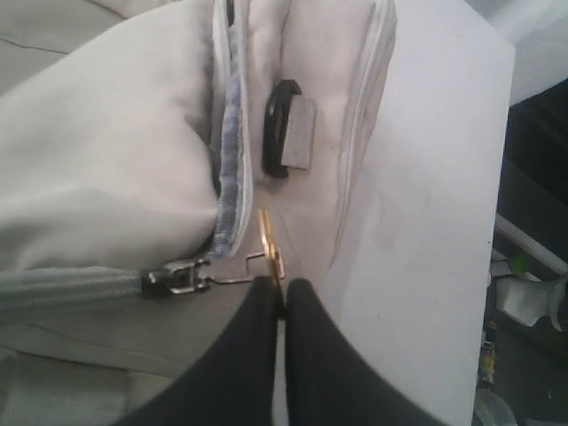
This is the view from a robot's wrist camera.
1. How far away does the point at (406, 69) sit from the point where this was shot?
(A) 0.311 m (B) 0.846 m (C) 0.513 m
C
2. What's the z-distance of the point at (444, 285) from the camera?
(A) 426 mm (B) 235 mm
A
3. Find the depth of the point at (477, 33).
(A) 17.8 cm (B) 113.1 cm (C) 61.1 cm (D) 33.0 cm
C
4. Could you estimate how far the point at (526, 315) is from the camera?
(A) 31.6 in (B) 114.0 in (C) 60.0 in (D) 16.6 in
C
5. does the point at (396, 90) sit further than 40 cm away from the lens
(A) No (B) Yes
B
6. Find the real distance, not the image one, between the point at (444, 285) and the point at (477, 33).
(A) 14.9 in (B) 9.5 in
A
